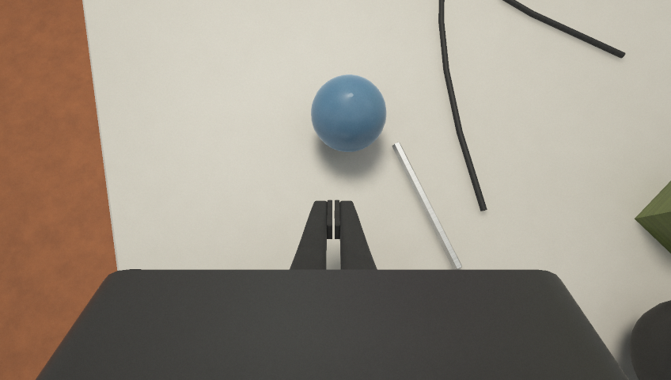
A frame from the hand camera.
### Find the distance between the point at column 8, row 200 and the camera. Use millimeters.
1114 mm

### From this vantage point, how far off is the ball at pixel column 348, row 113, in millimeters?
165 mm

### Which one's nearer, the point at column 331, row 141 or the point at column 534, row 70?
The point at column 331, row 141

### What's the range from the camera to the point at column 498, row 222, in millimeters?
193 mm

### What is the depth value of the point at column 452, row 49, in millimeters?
219 mm

